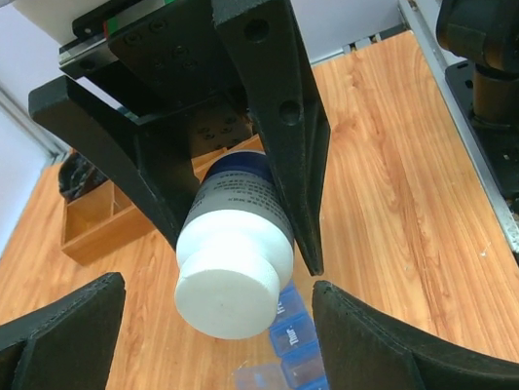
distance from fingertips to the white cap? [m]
~0.014 m
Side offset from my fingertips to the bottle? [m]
Right by 0.009 m
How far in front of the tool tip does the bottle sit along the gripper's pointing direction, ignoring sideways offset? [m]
~0.010 m
